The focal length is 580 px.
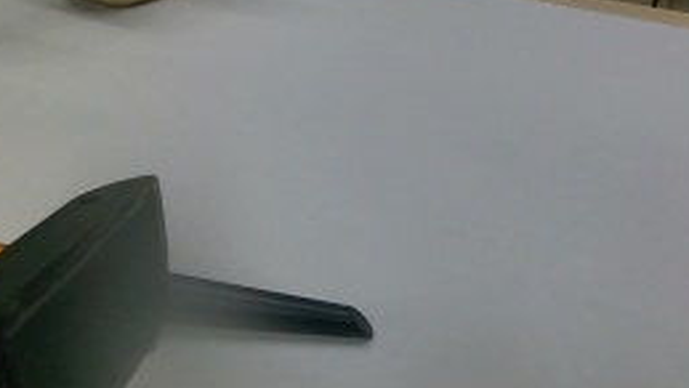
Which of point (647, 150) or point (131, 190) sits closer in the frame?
point (131, 190)

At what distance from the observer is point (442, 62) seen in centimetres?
35.2

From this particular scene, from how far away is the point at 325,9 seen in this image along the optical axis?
439mm

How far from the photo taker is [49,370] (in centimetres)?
6.5

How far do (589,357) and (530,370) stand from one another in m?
0.019

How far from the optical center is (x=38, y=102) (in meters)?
0.330

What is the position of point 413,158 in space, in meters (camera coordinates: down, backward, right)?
(-0.017, -0.266, 0.033)

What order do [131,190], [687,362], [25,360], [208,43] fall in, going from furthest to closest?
[208,43]
[687,362]
[131,190]
[25,360]

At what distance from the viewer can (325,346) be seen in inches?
7.28

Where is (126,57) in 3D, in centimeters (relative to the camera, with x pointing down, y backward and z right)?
(-8.8, -37.8, -13.9)

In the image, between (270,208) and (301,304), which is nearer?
(301,304)

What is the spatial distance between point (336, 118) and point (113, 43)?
189mm

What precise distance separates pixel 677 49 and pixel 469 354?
292 millimetres

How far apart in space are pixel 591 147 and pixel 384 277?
130 mm

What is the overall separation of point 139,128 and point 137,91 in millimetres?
44

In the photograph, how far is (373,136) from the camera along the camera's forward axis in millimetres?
284

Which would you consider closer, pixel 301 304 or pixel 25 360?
pixel 25 360

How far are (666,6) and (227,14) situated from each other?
4.363ft

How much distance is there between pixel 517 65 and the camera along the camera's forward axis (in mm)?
343

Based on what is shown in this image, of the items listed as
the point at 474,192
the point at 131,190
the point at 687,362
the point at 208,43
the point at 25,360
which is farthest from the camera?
the point at 208,43

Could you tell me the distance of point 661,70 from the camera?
0.330 meters

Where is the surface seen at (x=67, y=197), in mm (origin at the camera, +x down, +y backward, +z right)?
(1, -257, -117)

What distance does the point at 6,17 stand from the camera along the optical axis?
45.0cm
